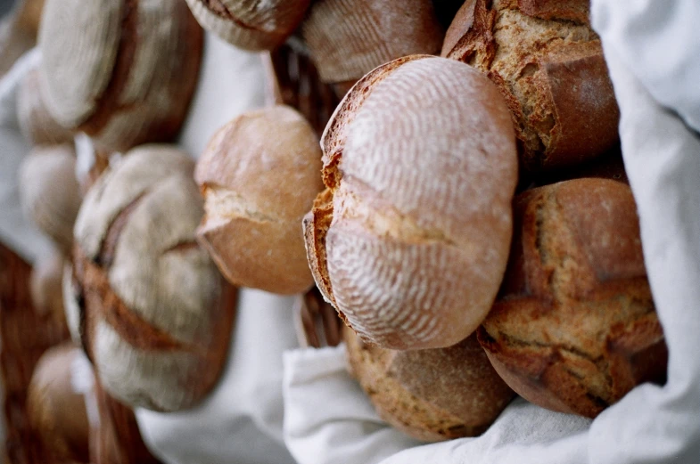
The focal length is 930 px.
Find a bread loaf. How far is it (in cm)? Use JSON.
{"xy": [414, 202], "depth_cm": 78.5}
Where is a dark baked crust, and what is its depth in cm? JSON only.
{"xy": [576, 300], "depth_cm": 78.7}
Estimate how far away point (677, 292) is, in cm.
74.5
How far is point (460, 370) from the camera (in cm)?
96.6
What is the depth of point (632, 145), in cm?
78.6
